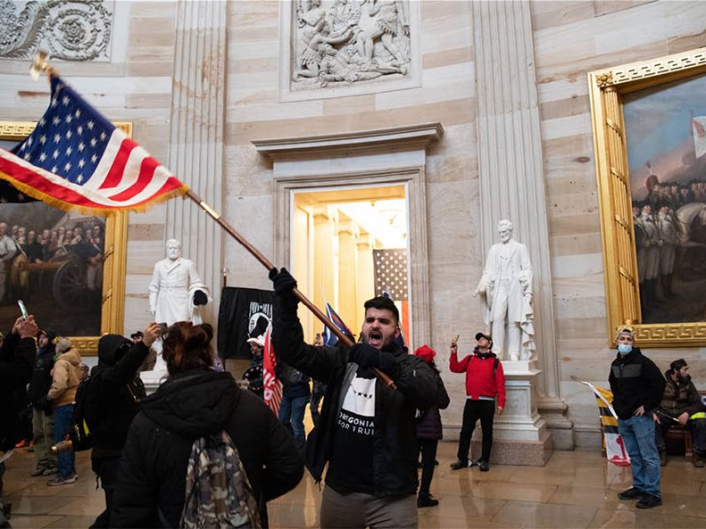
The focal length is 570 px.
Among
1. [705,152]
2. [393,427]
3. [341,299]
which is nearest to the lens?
[393,427]

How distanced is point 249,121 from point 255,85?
0.78 metres

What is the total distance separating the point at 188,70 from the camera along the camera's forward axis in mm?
11732

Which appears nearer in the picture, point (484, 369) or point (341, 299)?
point (484, 369)

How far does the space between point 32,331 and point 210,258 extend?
7378 mm

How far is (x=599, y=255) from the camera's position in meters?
9.28

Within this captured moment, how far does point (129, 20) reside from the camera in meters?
12.2

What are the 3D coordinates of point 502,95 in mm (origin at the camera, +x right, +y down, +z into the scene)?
(2653, -3017, 10141)

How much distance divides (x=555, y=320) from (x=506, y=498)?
4162mm

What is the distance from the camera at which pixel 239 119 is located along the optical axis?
38.4 feet

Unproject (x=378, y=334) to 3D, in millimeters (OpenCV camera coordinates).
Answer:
(134, 365, 2959)

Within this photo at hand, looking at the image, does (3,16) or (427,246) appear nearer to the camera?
(427,246)

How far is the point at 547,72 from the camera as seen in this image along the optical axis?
10.1m

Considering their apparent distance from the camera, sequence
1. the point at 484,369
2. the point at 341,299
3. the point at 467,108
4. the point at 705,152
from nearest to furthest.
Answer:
the point at 484,369, the point at 705,152, the point at 467,108, the point at 341,299

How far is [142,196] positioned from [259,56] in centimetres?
889

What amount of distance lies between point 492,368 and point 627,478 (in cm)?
197

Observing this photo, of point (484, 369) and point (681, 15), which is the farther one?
point (681, 15)

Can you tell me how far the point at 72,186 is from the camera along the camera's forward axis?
12.5ft

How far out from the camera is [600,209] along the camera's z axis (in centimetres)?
932

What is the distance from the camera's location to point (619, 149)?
9373 mm

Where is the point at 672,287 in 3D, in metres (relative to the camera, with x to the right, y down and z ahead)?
(4.94, 0.36, 8.76)

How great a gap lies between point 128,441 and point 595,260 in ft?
27.9

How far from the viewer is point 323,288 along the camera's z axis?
1275 cm
